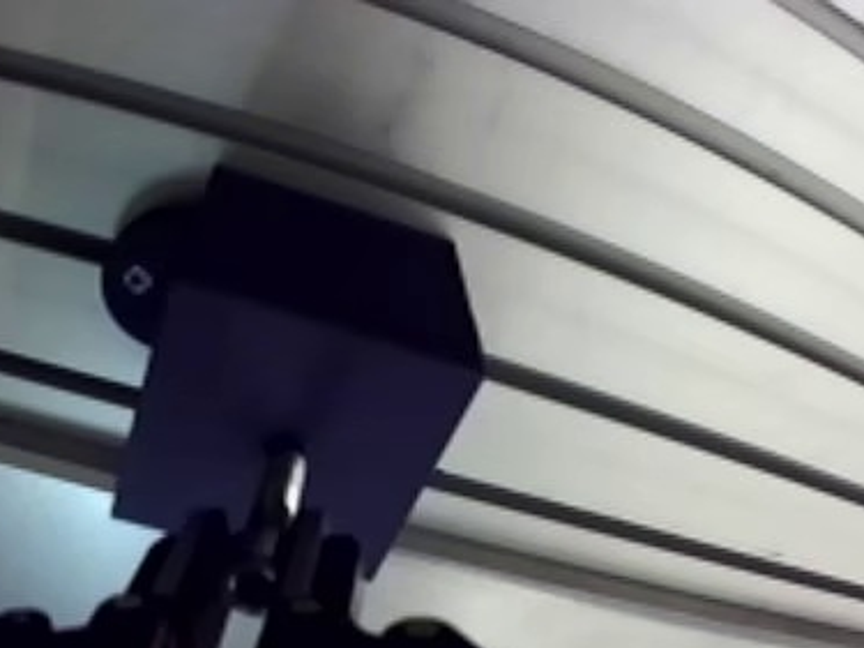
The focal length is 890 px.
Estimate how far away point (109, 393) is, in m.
0.285
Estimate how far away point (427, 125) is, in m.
0.233
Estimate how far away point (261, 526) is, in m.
0.179
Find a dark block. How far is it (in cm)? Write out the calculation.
Position in the image: (316, 347)
Edge pixels: (157, 341), (463, 408)
Size in pixels = sqrt((463 - 157)^2 + (408 - 341)^2) = 313 px
True size: about 7.3 cm
Depth = focal length * true size / size in pixels = 890 * 7.3 / 313 = 20.8 cm
